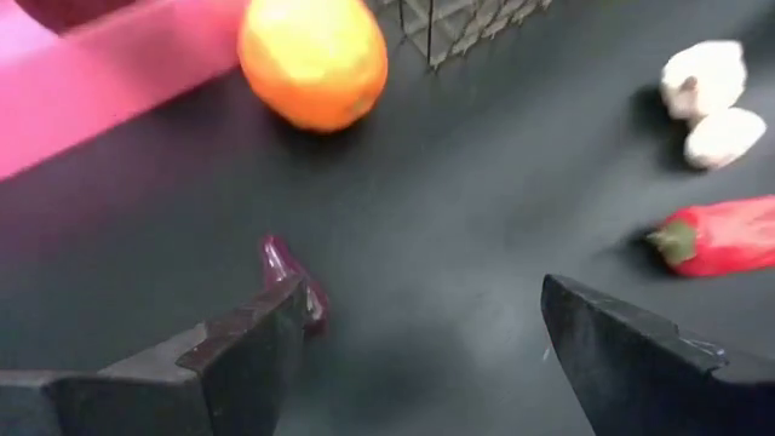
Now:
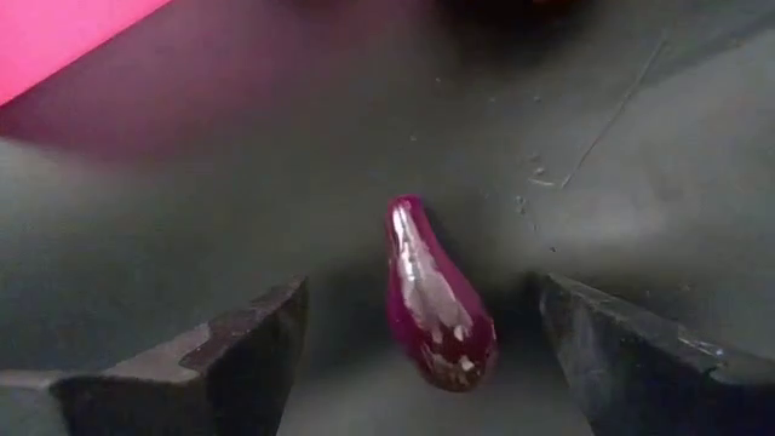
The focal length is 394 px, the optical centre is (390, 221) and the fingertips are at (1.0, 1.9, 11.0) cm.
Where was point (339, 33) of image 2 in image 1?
[214, 149]
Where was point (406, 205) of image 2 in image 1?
[269, 241]
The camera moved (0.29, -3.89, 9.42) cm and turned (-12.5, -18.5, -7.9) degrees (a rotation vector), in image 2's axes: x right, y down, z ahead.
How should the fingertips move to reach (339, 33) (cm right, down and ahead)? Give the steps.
Same point in image 1: (214, 149)
Lens distortion: small, but the point shifts too little to triangulate reliably
Estimated depth ~ 13.2 cm
Right of the camera = (x - centre x) * depth / focal length = (339 - 390) * 13.2 / 394 = -1.7 cm
Down from the camera = (y - centre y) * depth / focal length = (33 - 221) * 13.2 / 394 = -6.3 cm
From the fingertips = (right, down, depth) - fingertips = (-1.7, -6.3, 13.2) - (1.0, 1.9, 11.0) = (-2.7, -8.2, 2.2) cm
Would the fingertips close on that exact spot? no
